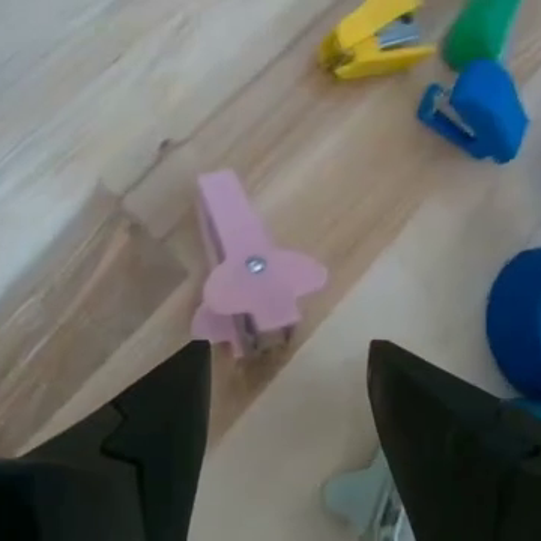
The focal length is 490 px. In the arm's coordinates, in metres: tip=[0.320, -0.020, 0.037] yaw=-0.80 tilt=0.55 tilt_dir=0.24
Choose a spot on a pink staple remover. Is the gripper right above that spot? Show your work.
Pink staple remover: pixel (248, 286)
Spot straight below the gripper: (231, 352)
Error right in the image ≈ -0.006 m (measured parallel to the ground, though from here the point appears right of the landing spot)
Error up in the image ≈ 0.018 m
Image right, in the arm's axes = (cos(yaw), sin(yaw)) = (cos(-0.80), sin(-0.80)) = (0.697, -0.717)
Image up, in the arm's axes = (-sin(yaw), cos(yaw)) = (0.717, 0.697)
Move = error right * image right + error up * image up = -0.006 * (0.697, -0.717) + 0.018 * (0.717, 0.697) = (0.009, 0.017) m
Target = tip + move = (0.320, -0.020) + (0.009, 0.017) = (0.329, -0.003) m
Length of the move = sqrt(0.009^2 + 0.017^2) = 0.019 m
Lined up (within 0.02 m)? 0.019 < 0.02, so yes
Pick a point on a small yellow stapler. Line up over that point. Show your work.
Small yellow stapler: pixel (376, 36)
Spot straight below the gripper: (231, 352)
Error right in the image ≈ 0.046 m
Error up in the image ≈ 0.107 m
Image right, in the arm's axes = (cos(yaw), sin(yaw)) = (cos(-0.80), sin(-0.80)) = (0.697, -0.717)
Image up, in the arm's axes = (-sin(yaw), cos(yaw)) = (0.717, 0.697)
Move = error right * image right + error up * image up = 0.046 * (0.697, -0.717) + 0.107 * (0.717, 0.697) = (0.109, 0.042) m
Target = tip + move = (0.320, -0.020) + (0.109, 0.042) = (0.429, 0.022) m
Length of the move = sqrt(0.109^2 + 0.042^2) = 0.117 m
Lined up already (within 0.02 m)? 0.117 >= 0.02, so no
